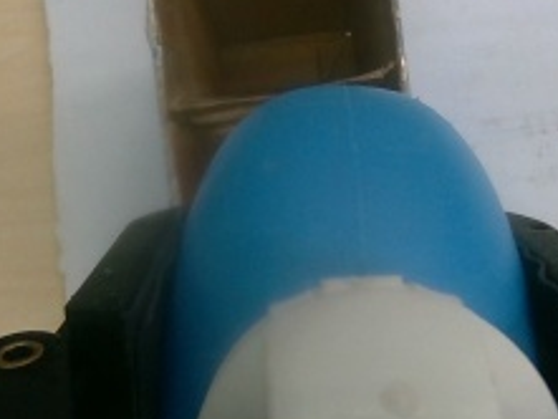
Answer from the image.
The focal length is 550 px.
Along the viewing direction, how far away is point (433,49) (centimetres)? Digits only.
40.0
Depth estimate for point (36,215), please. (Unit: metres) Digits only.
0.428
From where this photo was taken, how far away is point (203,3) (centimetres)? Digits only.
33.2
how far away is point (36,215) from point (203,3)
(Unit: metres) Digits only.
0.216
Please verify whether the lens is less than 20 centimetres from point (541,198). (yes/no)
no
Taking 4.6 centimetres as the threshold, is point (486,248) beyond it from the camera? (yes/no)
yes
